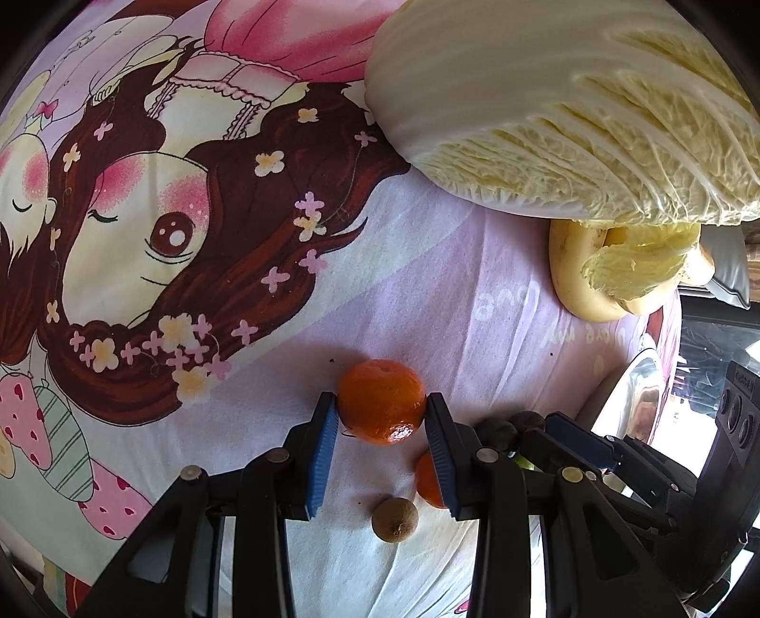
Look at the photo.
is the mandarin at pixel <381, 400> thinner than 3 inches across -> yes
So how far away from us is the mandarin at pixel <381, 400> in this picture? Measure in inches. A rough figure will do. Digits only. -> 5
